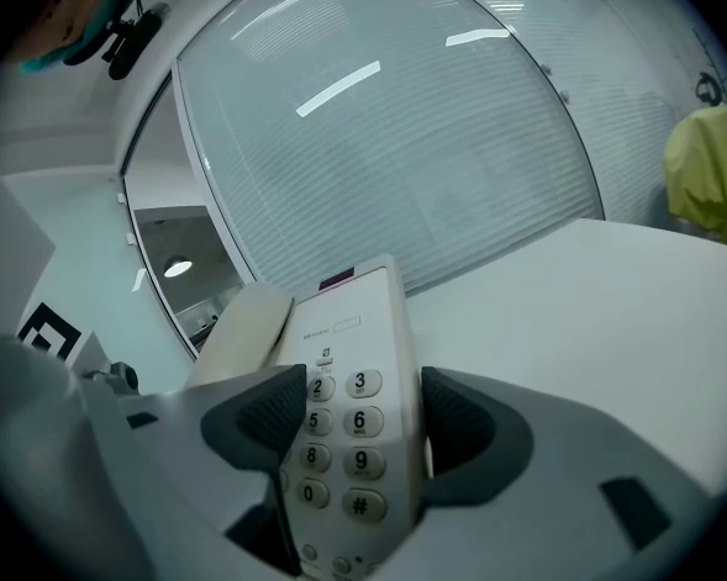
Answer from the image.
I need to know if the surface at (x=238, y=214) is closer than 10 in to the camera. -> No.
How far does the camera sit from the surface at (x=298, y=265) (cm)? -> 52.3 cm.
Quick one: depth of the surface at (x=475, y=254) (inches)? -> 16.4 in.
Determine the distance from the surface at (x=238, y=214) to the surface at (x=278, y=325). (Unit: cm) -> 56.7 cm.
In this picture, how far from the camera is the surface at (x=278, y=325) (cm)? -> 12.8 cm.
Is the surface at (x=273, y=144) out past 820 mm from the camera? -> No.
